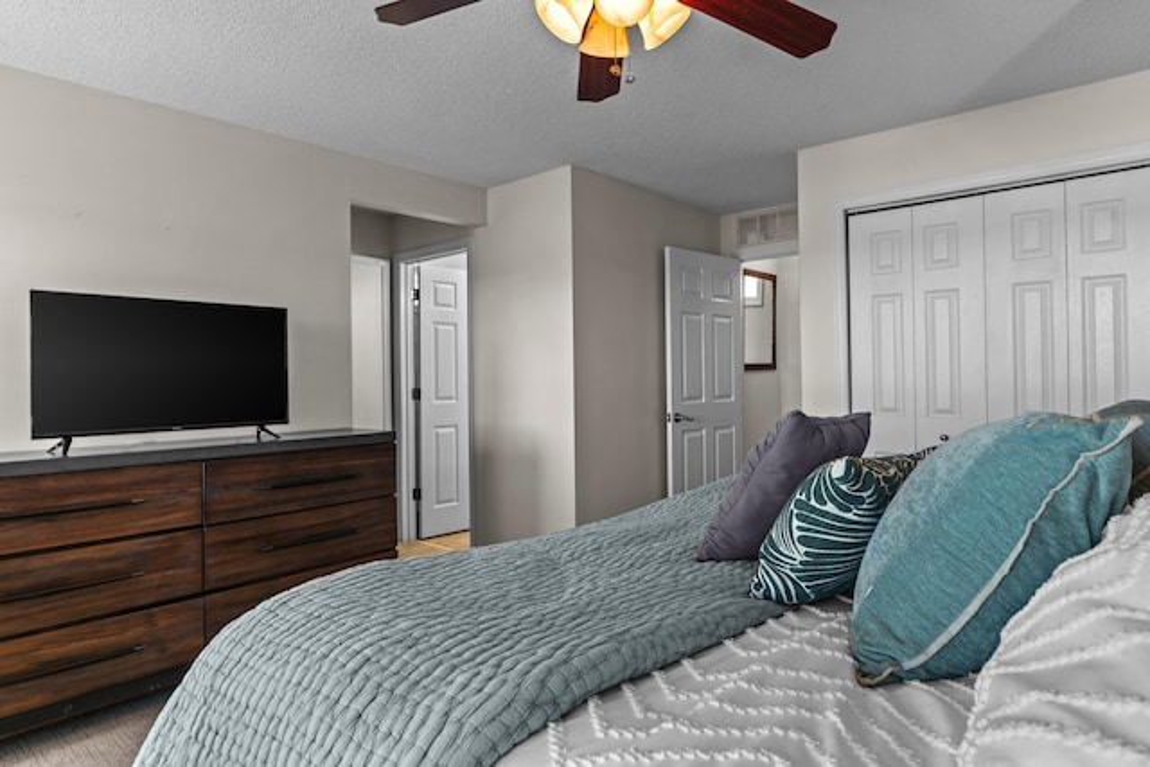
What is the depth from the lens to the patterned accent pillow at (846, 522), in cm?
121.4
